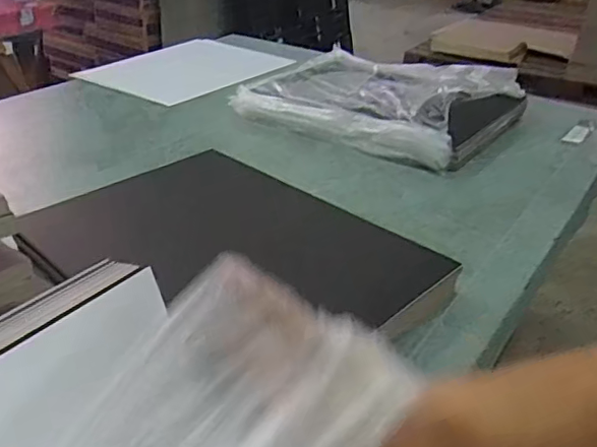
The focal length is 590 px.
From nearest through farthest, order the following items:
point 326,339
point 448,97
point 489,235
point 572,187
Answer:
point 326,339
point 489,235
point 572,187
point 448,97

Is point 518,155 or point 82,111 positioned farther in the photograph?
point 82,111

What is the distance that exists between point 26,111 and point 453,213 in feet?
3.261

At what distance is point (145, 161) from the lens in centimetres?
113.8

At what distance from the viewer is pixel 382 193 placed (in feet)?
3.502

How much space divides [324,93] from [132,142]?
1.468ft

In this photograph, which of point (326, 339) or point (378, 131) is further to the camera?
point (378, 131)

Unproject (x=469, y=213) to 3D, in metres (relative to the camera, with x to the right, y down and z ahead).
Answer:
(0.285, -0.016, 1.004)

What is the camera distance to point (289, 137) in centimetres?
122.1

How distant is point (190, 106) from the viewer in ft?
4.640

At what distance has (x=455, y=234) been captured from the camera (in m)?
0.953

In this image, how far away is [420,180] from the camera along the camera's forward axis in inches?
43.74

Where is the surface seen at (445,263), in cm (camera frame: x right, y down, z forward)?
(20.2, 5.5, 82.4)

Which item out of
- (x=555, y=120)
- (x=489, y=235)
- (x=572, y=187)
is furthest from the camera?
(x=555, y=120)

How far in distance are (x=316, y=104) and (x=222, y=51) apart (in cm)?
71.1

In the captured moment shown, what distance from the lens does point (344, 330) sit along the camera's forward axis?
10.13 inches

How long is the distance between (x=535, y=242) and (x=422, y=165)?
0.283 m

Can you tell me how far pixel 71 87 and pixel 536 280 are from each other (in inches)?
48.20

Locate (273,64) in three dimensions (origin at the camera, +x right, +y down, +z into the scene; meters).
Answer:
(-0.078, -0.484, 1.798)

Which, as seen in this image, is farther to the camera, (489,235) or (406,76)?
(406,76)

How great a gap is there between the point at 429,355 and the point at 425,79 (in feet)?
2.931

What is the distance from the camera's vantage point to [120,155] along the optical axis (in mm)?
1173

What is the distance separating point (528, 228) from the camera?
0.958 m
